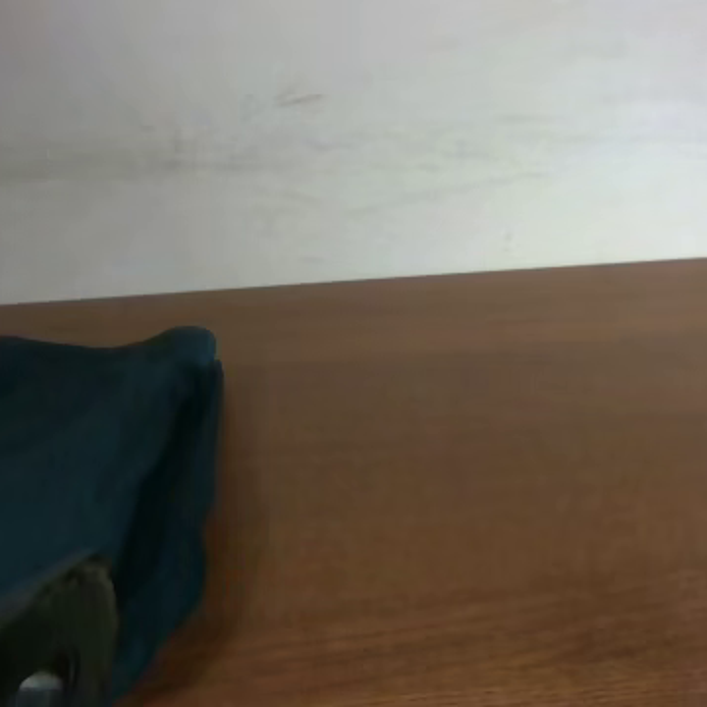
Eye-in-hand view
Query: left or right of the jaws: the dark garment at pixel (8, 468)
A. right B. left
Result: B. left
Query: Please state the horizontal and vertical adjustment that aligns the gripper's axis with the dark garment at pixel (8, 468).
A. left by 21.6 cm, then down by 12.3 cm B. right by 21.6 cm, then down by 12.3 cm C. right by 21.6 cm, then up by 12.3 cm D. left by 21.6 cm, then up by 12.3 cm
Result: A. left by 21.6 cm, then down by 12.3 cm
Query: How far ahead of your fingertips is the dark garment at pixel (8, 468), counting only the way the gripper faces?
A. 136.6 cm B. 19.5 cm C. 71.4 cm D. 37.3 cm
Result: B. 19.5 cm
